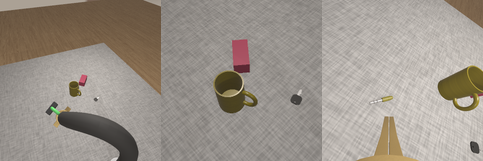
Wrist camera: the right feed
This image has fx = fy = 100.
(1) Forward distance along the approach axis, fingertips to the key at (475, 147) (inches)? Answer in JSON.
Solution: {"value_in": 4.6}
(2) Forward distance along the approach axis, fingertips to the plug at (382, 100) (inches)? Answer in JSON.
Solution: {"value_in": 3.8}
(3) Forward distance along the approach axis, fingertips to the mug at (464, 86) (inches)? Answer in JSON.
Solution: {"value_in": 4.0}
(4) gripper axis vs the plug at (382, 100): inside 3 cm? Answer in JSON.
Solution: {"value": true}
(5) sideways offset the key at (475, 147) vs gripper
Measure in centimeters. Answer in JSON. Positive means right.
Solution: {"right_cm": 23.0}
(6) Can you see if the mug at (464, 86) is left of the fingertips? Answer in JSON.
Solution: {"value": false}
